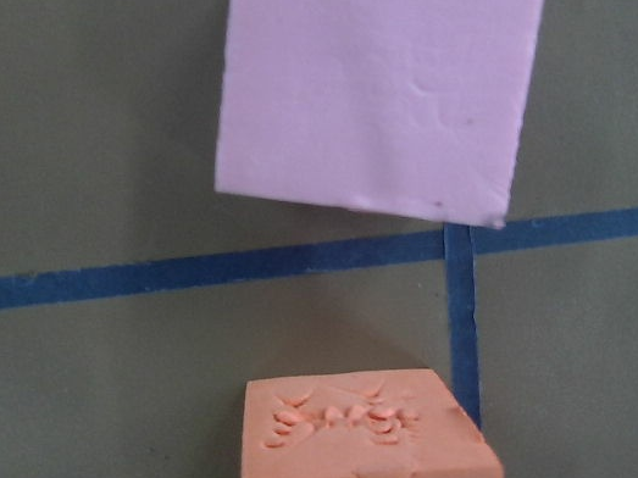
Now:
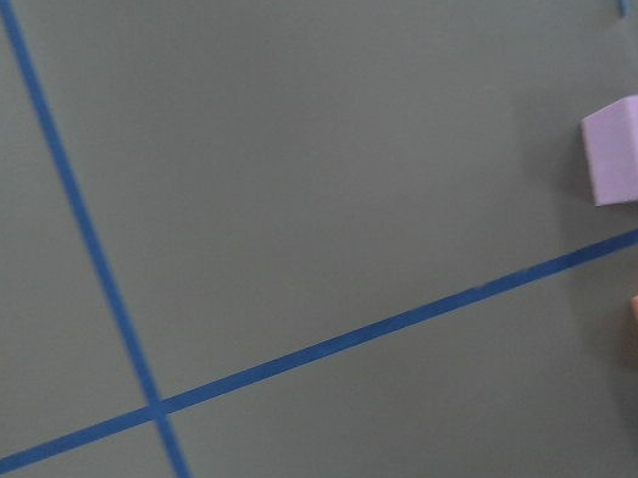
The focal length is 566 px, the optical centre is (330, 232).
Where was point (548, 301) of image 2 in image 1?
[72, 352]
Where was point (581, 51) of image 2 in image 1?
out of view
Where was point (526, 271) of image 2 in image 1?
[36, 278]
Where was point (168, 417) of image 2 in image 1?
out of view
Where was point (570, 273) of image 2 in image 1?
[134, 305]
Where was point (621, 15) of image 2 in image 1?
out of view
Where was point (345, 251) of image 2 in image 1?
out of view
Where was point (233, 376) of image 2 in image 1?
out of view
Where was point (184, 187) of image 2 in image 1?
out of view
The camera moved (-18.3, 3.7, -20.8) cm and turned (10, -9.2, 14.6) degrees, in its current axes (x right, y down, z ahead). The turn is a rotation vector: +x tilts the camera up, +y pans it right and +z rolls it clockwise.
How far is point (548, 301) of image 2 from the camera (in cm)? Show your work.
Match in image 1: (72, 352)
Lens distortion: small
Corrected for the turn = (72, 352) rotated by (-10, 9.2, -14.6) degrees = (213, 501)
Shift in x = 213 - 548 = -335 px
Pixels from centre = 213 - 330 = -117 px
Depth = (focal length * move right - pixels from centre * move ahead) / shift = (566 * (-18.3) - (-117) * (-20.8)) / (-335) = (-10357.8 - 2433.6) / (-335) = -12791.4 / (-335) = 38.2 cm
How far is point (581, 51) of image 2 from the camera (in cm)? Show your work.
Match in image 1: out of view, so can't triangulate
Depth ~ 38.9 cm
